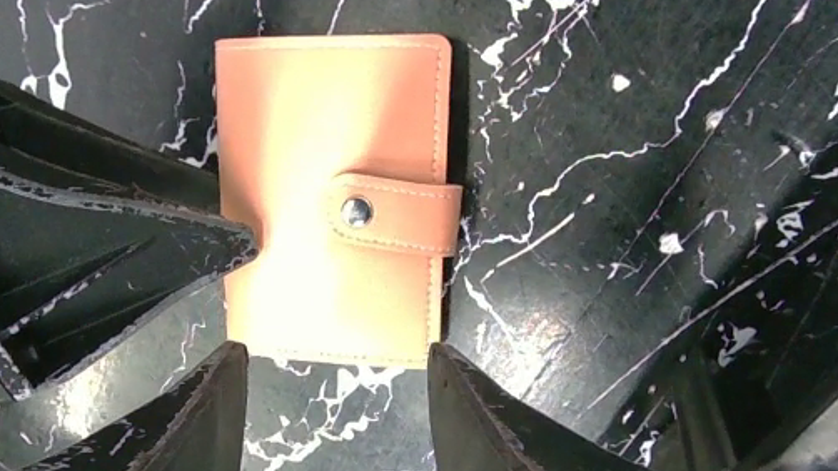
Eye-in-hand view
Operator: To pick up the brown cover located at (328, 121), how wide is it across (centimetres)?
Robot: approximately 8 cm
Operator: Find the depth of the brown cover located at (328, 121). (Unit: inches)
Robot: approximately 8 in
